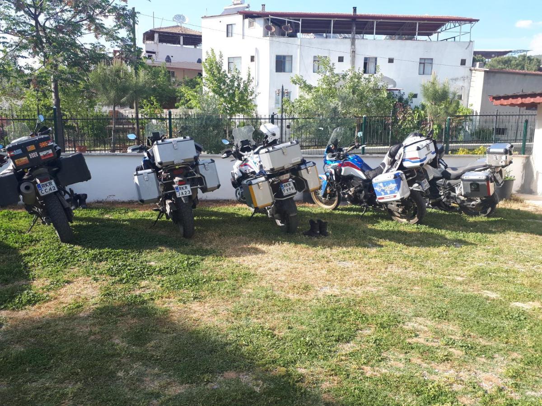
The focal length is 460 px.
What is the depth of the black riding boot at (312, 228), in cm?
698.8
